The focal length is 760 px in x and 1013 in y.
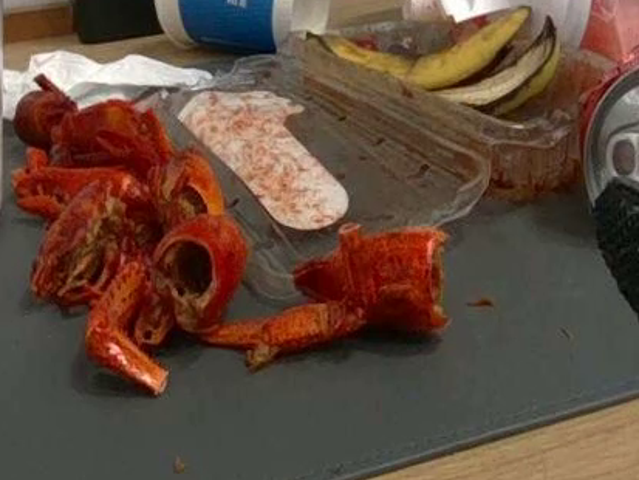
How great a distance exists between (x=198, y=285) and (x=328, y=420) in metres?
0.060

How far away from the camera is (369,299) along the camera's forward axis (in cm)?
23.1

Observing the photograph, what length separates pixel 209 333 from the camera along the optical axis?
0.784 feet

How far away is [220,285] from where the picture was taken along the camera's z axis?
23.1 cm

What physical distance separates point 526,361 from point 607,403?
2.3 centimetres

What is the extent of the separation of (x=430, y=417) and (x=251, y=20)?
0.385 m

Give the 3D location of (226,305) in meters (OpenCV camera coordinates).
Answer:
(-0.030, 0.016, 0.240)

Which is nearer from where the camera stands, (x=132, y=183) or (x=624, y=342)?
(x=624, y=342)

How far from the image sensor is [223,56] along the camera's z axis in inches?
23.16

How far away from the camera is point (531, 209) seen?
12.17 inches

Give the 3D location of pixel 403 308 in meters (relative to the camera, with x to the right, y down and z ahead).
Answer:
(0.024, 0.015, 0.230)

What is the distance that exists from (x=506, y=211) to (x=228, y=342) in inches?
5.10

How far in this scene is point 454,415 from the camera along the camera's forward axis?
207 millimetres

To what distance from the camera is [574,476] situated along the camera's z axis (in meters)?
0.189

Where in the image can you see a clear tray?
[356,141]

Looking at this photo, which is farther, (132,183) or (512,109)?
(512,109)

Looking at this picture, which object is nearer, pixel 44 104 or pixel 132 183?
pixel 132 183

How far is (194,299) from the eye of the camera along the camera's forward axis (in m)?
0.233
